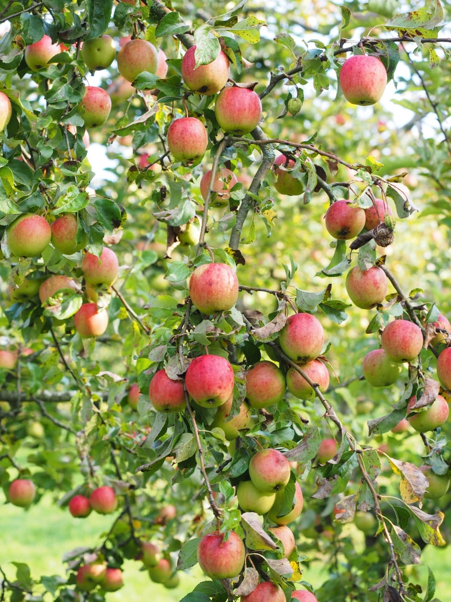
Operator: What distance is the ripe red apple at (210, 380) from the camera at? (in m) Format: JSON
Robot: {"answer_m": 1.25}
Operator: What distance is the green leaf at (205, 46) from the camera at? (in m) Format: JSON
Robot: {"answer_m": 1.31}
Operator: What distance is the brown withered leaf at (409, 480) from the camera at? (in m) Format: JSON
Robot: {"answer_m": 1.39}
Operator: What distance is the surface at (339, 252) from the camera at? (in m) Format: JSON
Robot: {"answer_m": 1.53}
Operator: What distance is the surface at (236, 409) from the camera at? (in m) Format: JSON
Robot: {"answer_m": 1.34}
Operator: What distance is the surface at (35, 28) from the camera at? (in m) Format: JSON
Robot: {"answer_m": 1.49}
